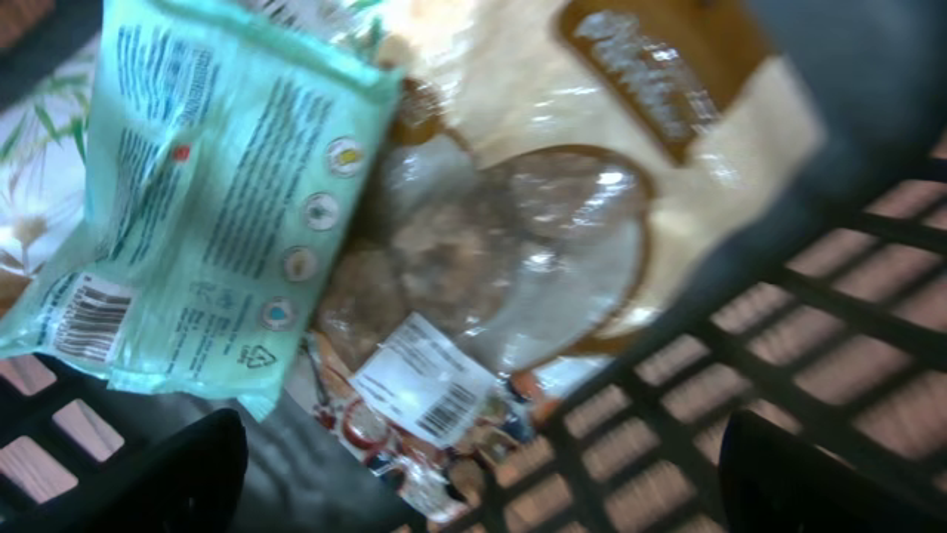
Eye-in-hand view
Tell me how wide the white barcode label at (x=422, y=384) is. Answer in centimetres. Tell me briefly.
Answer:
Roughly 4.6 centimetres.
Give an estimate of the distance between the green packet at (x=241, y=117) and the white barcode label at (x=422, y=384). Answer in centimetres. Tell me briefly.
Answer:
10.9 centimetres
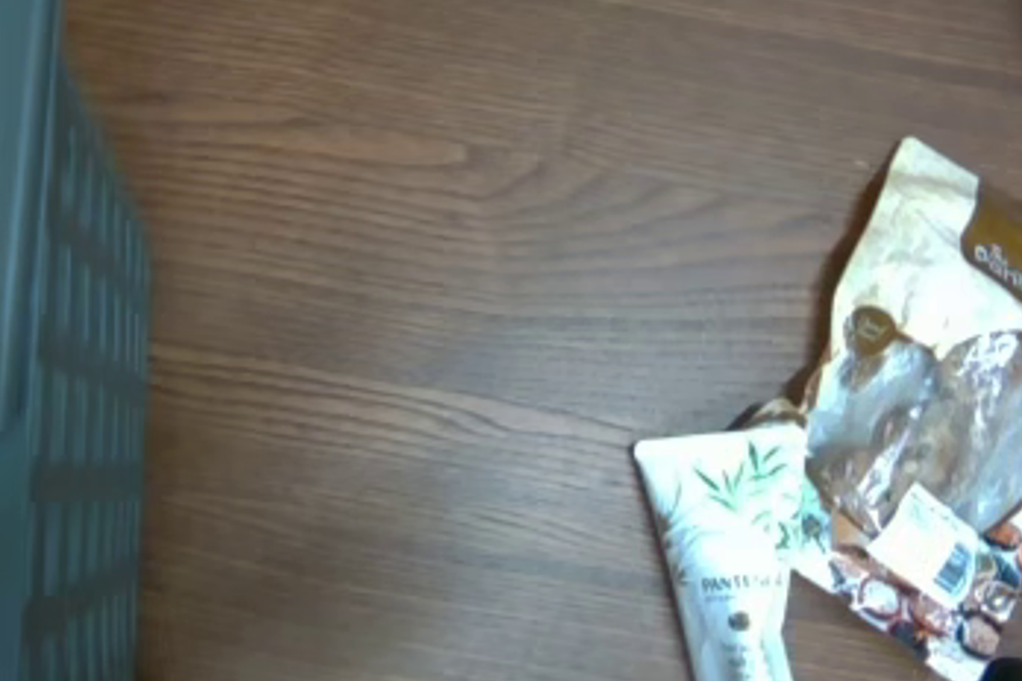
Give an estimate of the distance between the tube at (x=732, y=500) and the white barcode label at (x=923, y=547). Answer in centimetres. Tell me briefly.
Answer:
9.2 centimetres
